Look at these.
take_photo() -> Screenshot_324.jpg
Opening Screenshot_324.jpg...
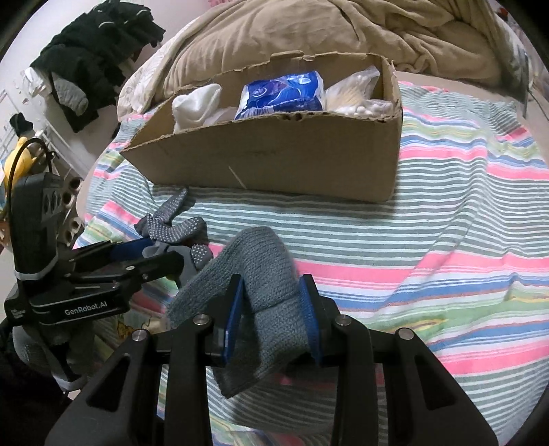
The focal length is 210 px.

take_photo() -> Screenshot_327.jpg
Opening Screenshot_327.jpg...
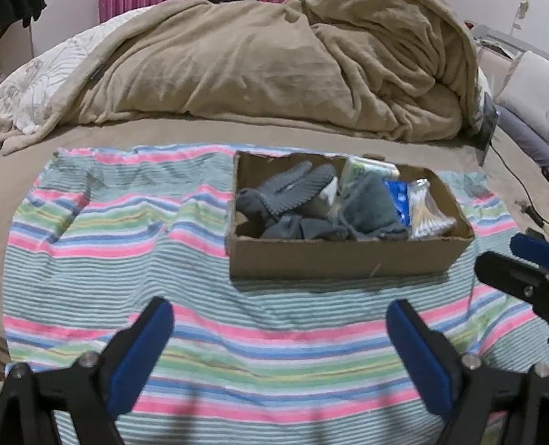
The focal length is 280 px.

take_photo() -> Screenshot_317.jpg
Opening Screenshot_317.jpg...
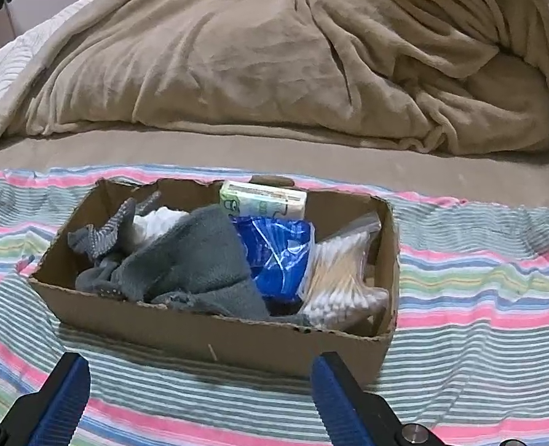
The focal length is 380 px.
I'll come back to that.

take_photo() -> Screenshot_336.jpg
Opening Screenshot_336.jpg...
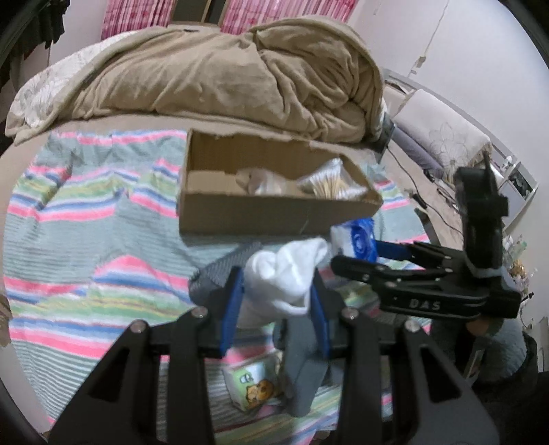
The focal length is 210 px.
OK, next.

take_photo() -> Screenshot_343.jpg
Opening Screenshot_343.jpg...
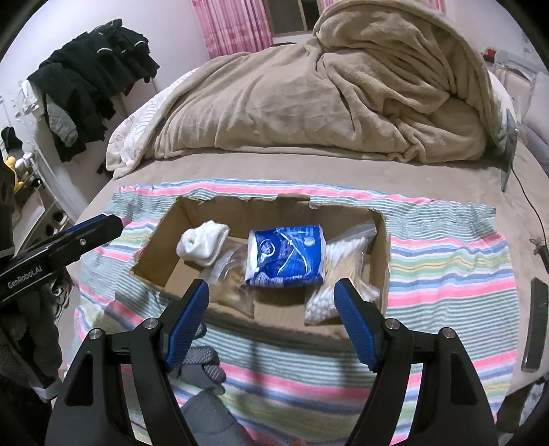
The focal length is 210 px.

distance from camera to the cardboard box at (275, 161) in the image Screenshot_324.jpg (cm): 13
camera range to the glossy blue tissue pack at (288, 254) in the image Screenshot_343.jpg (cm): 19
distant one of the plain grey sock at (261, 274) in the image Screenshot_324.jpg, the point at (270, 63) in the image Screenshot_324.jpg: point at (270, 63) in the image Screenshot_324.jpg
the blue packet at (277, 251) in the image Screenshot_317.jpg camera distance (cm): 26
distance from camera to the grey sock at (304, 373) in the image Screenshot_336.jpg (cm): 17
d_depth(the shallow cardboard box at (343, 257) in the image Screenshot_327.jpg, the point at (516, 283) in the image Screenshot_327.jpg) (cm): 15
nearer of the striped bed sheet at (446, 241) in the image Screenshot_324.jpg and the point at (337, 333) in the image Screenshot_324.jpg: point at (337, 333) in the image Screenshot_324.jpg
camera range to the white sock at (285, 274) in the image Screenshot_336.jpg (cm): 11
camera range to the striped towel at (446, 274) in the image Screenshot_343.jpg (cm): 17
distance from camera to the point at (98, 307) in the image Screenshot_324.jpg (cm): 9
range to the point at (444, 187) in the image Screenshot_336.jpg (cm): 86
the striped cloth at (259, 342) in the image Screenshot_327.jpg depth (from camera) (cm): 24
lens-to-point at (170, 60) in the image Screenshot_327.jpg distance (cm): 46
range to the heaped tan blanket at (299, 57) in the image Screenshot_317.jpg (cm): 49
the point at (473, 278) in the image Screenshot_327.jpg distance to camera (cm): 29
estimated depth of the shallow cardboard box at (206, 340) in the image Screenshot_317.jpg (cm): 23
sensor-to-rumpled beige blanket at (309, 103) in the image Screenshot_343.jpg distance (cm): 37
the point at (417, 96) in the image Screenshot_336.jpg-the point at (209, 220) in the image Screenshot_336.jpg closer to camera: point at (209, 220) in the image Screenshot_336.jpg
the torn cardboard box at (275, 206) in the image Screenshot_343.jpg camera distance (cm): 23
